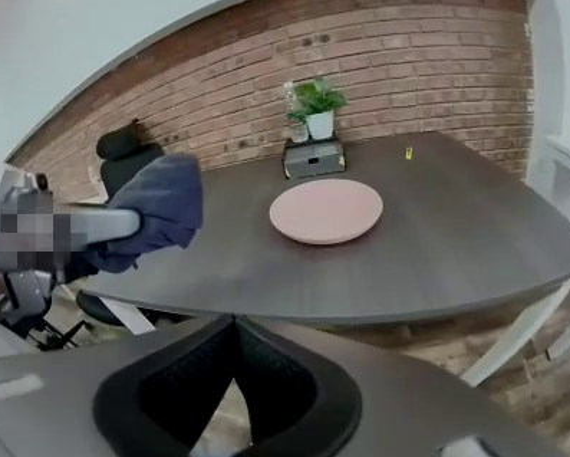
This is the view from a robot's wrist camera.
1. How far would I have to move to get from point <75, 147> to point <427, 288> in a straight line?
1. 1827 mm
2. 489 mm
3. 253 mm
4. 946 mm
1
2. What's the distance to point <158, 154> from the camera position?
1. 258 mm
2. 850 mm
3. 142 mm
4. 468 mm
2
3. Judging from the image, how far is point <158, 154> from point <142, 121>?
1. 27 mm
2. 57 mm
3. 258 mm
4. 121 mm
3
4. From where this photo was taken, how far away is point <276, 334>?
1. 53 mm
2. 91 mm
3. 31 mm
2
5. Depth estimate for point <142, 121>, please.
1. 2971 mm
2. 5470 mm
3. 877 mm
4. 1614 mm
3
